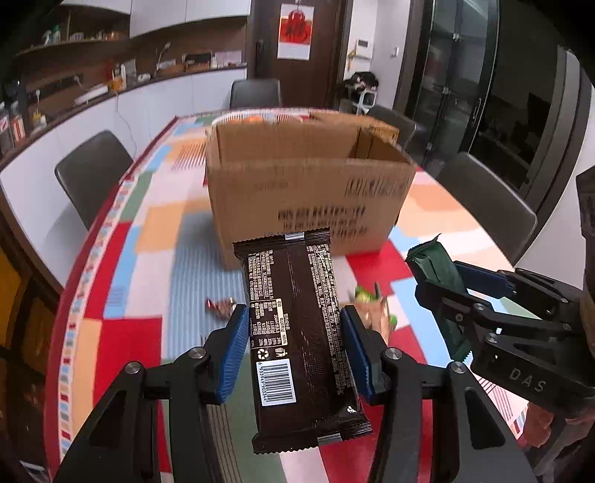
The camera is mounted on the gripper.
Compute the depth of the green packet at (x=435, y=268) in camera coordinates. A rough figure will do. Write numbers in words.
One hundred thirty-two millimetres.
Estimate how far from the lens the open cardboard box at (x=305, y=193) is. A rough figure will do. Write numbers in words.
Two hundred twenty-four millimetres.
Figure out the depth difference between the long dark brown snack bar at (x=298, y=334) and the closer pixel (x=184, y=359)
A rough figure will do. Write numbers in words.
Thirty-nine millimetres.
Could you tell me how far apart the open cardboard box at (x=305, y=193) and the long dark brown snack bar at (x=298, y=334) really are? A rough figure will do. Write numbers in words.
One hundred fifty-three millimetres.
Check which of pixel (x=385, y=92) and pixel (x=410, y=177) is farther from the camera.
Pixel (x=385, y=92).
